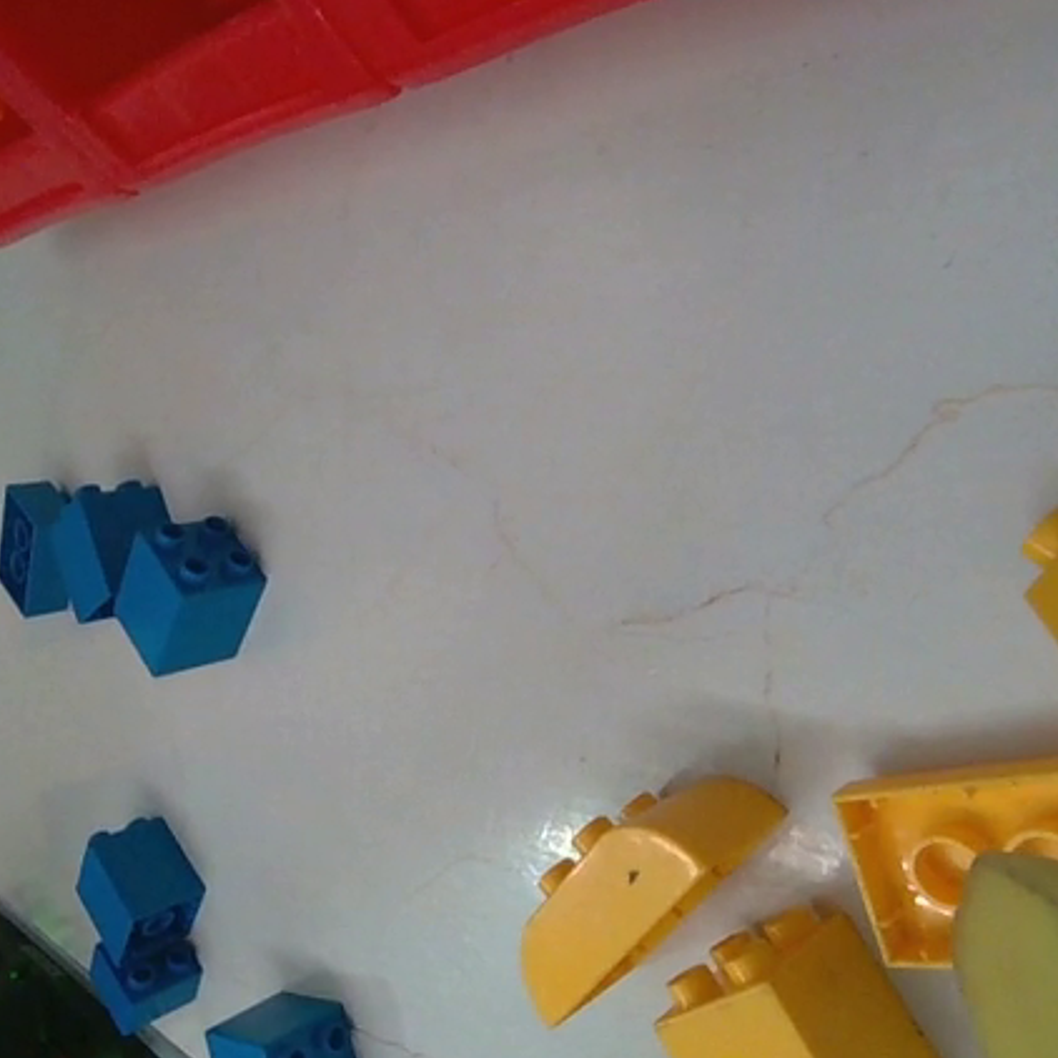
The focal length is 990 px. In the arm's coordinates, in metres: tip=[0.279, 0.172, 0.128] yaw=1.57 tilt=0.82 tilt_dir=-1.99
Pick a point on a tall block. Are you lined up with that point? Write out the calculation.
Tall block: pixel (811, 1034)
Spot straight below the gripper: (922, 658)
Gap right in the image ~ -0.004 m
Gap up in the image ~ -0.063 m
Image right, in the arm's axes = (cos(yaw), sin(yaw)) = (cos(1.57), sin(1.57)) = (0.001, 1.000)
Image up, in the arm's axes = (-sin(yaw), cos(yaw)) = (-1.000, 0.001)
Move = gap right * image right + gap up * image up = -0.004 * (0.001, 1.000) + (-0.063) * (-1.000, 0.001) = (0.063, -0.004) m
Target = tip + move = (0.279, 0.172) + (0.063, -0.004) = (0.342, 0.168) m
Length of the move = sqrt(0.063**2 + (-0.004)**2) = 0.063 m
Lined up (within 0.02 m)? 0.063 >= 0.02, so no
